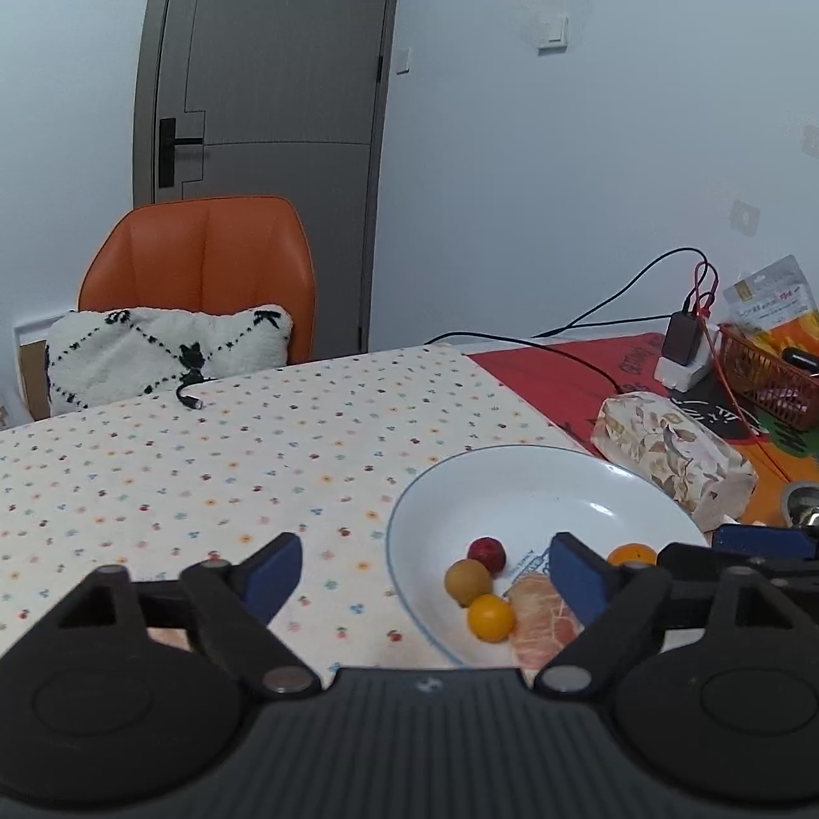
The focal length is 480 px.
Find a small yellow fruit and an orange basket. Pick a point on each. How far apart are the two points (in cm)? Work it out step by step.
Small yellow fruit: pixel (466, 578), depth: about 24.8 cm
Orange basket: pixel (789, 394), depth: about 51.9 cm
Offset in the image plane: about 49.6 cm
Depth offset = 51.9 - 24.8 = 27.1 cm
Total distance = sqrt(offset in the image plane^2 + depth offset^2) = sqrt(49.6^2 + 27.1^2) = 56.5 cm
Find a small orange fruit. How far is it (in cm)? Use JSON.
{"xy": [491, 616], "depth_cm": 22.9}
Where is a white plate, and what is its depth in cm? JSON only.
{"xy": [520, 495], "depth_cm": 33.1}
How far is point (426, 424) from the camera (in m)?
0.43
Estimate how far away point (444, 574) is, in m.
0.27
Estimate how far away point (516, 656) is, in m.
0.22
